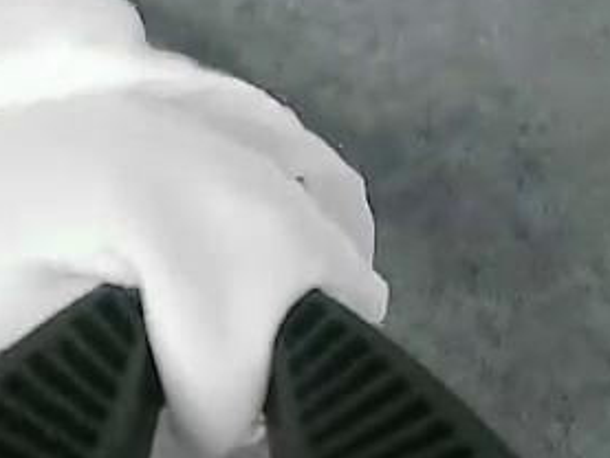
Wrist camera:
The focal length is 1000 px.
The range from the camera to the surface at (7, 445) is 3.8 inches.
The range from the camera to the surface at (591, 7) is 16.1 inches.
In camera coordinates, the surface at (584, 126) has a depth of 15.7 inches.
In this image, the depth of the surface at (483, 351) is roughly 14.7 inches.
